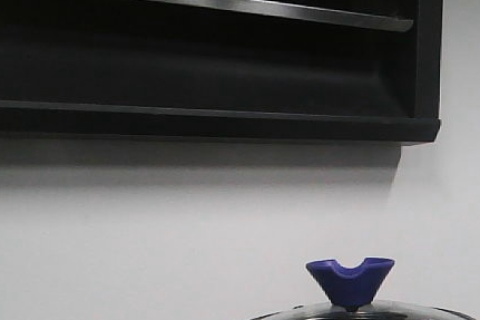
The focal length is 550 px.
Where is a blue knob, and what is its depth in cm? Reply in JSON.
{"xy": [350, 289], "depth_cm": 35.9}
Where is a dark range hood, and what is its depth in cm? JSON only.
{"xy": [236, 64], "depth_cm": 57.3}
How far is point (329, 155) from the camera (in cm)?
65.2
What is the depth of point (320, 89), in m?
0.606
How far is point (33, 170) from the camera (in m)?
0.520
